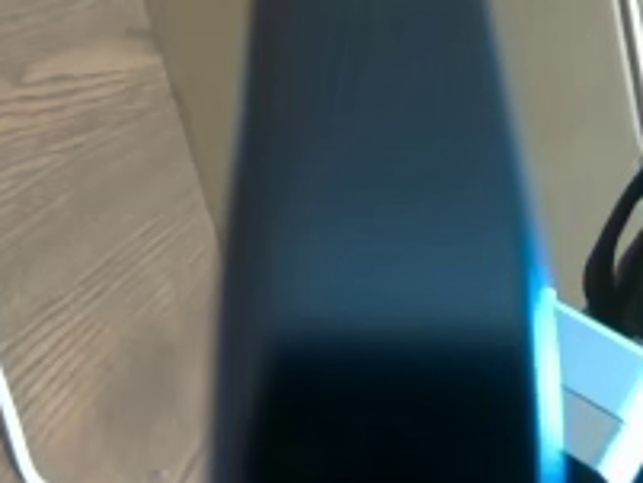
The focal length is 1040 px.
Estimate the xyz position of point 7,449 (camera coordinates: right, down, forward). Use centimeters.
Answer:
(-21.4, 14.2, 69.5)

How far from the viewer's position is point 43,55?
0.82 m

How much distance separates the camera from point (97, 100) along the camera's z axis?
89.5 centimetres

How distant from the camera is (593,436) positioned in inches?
6.62

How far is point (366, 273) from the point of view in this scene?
0.154ft

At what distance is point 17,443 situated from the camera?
697 millimetres

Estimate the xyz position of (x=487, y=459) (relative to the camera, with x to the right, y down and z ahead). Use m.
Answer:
(0.007, 0.010, 0.046)

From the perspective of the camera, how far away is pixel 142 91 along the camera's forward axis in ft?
3.21

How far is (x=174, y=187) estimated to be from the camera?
1.01 m

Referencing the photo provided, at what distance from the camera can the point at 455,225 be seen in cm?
4.9

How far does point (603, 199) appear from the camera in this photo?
989 mm

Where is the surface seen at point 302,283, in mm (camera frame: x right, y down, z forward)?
(-1, 2, 47)
